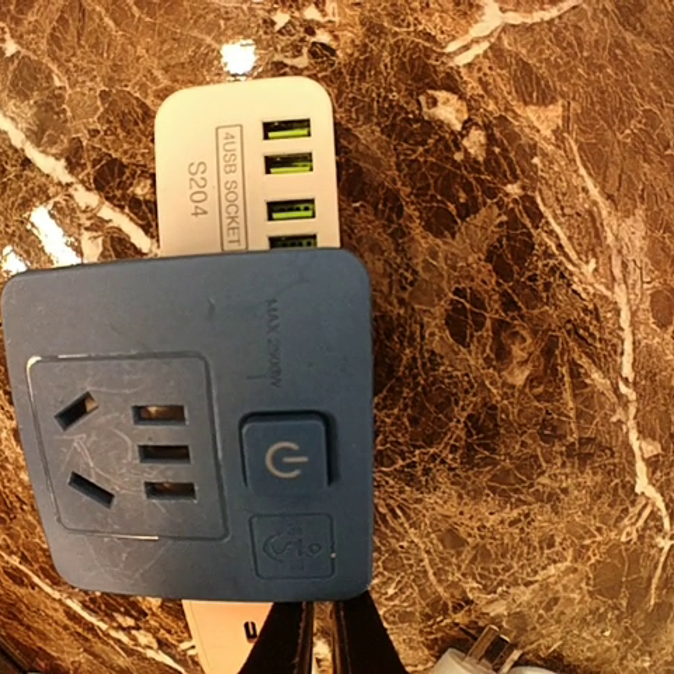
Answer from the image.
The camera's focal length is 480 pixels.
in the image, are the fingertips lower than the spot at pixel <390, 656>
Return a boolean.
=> False.
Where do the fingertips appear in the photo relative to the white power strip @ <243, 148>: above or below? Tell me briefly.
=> In the photo, the fingertips are below the white power strip @ <243, 148>.
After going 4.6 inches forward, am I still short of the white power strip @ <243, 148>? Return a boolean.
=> false
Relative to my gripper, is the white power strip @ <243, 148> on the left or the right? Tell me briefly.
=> In this image, the white power strip @ <243, 148> sits on the gripper's left.
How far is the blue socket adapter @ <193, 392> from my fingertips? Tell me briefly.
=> The Euclidean distance from the gripper fingertips to the blue socket adapter @ <193, 392> is 6 centimeters.
